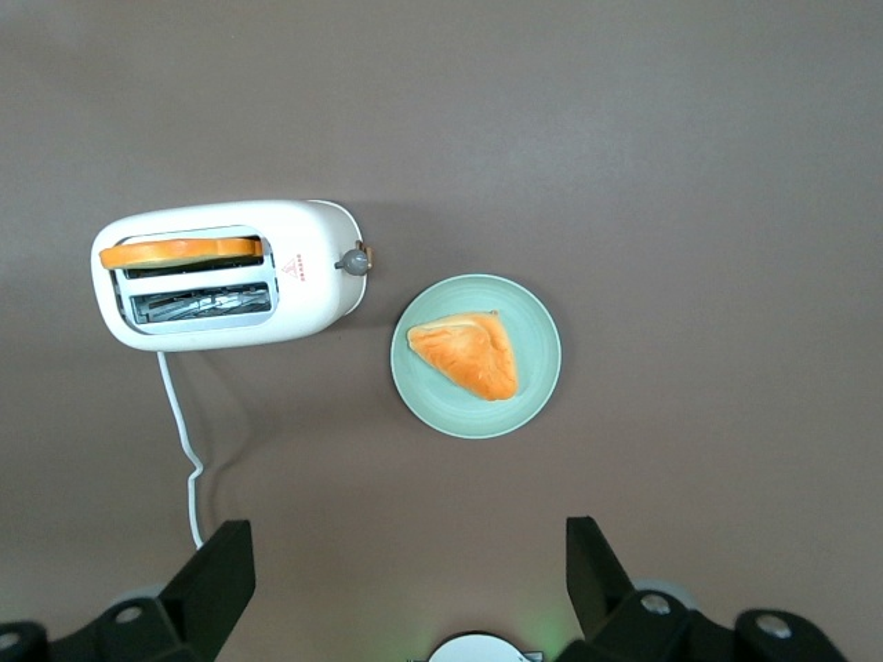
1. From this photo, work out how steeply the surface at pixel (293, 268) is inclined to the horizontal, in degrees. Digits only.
2
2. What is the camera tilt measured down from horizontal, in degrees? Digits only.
79
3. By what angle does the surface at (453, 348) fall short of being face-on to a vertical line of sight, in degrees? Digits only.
15
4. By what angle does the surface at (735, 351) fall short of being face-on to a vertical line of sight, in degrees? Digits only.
0
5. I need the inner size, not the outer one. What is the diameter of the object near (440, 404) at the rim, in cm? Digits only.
18.6
